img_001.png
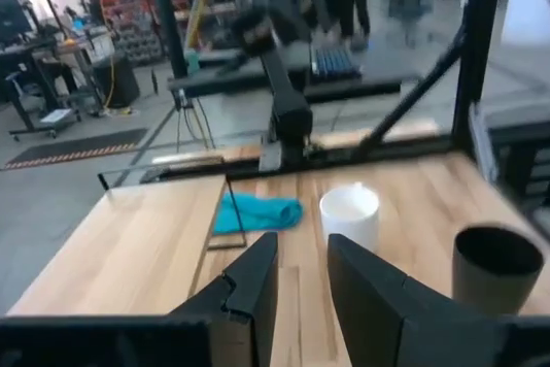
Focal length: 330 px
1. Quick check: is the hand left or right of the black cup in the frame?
left
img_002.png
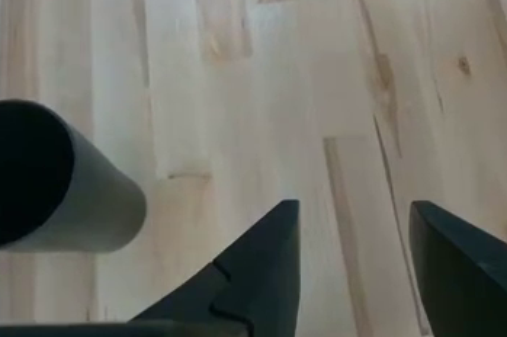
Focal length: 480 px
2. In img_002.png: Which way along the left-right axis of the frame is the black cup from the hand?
left
